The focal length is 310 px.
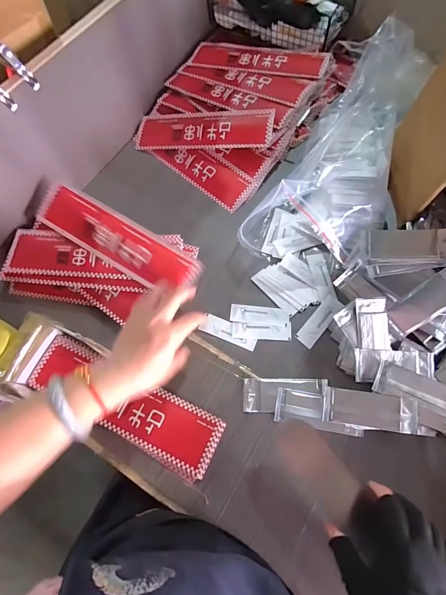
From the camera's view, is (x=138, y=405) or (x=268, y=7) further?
(x=268, y=7)

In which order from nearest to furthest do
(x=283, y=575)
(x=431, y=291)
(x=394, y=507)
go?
(x=394, y=507), (x=283, y=575), (x=431, y=291)

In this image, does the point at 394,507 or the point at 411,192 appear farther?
the point at 411,192

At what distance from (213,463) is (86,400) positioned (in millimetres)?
213

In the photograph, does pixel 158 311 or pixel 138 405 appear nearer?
pixel 158 311

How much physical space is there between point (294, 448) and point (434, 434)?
0.619 feet

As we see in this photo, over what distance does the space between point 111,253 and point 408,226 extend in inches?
18.52

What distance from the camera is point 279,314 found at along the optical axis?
0.490 metres

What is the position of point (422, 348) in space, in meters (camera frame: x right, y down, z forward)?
(0.295, 0.075, 0.452)

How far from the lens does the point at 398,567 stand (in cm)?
27.7

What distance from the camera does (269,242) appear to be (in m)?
0.533

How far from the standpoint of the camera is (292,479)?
41.2cm

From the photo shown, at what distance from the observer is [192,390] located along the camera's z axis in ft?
1.487

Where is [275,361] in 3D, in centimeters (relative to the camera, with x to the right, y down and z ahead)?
(8.1, 9.8, 46.7)

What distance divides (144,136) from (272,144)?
266mm

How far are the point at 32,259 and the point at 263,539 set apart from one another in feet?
1.730

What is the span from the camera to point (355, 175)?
19.78 inches

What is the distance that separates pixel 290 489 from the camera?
408mm

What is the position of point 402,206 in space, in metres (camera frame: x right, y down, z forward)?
(0.293, -0.148, 0.500)

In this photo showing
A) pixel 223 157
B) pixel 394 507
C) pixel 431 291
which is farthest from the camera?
pixel 223 157

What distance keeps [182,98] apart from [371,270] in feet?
1.622

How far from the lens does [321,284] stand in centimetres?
50.1

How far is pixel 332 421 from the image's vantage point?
16.98 inches
